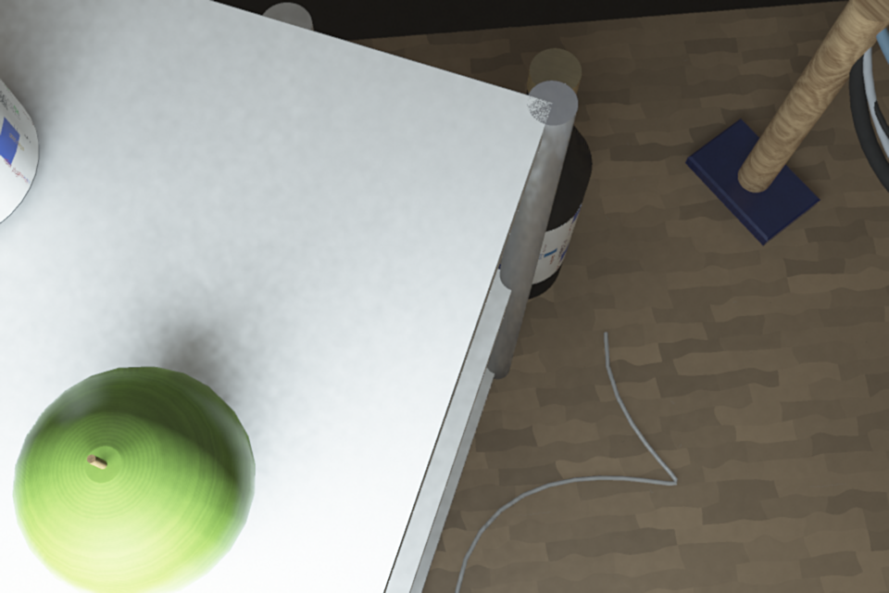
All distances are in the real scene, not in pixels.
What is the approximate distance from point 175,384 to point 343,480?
0.251 ft

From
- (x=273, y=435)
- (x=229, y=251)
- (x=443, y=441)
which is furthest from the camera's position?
(x=443, y=441)

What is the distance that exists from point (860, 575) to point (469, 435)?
325 mm

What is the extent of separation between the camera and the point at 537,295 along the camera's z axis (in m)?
0.825

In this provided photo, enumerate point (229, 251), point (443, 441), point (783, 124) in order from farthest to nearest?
point (783, 124)
point (443, 441)
point (229, 251)

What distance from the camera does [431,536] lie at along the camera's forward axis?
0.748 m

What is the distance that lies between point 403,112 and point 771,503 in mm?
525

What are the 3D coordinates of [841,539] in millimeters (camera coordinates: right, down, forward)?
(314, 192, 764)

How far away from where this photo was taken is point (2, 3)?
41.6 centimetres

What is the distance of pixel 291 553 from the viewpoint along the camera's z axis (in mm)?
342

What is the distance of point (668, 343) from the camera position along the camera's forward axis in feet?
2.676

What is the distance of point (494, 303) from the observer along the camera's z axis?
0.591 meters

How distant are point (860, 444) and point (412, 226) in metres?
0.557

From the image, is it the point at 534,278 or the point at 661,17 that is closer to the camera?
the point at 534,278

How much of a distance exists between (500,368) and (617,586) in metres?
0.191

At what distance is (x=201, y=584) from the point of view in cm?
33.9

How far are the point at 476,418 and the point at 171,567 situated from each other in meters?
0.499

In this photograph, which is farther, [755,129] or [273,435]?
[755,129]

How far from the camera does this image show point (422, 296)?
0.373 m

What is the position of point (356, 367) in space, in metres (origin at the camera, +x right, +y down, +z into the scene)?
(-0.033, 0.027, 0.364)

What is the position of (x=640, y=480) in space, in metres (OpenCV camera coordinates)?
(0.157, 0.148, 0.775)

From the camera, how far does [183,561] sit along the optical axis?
292mm
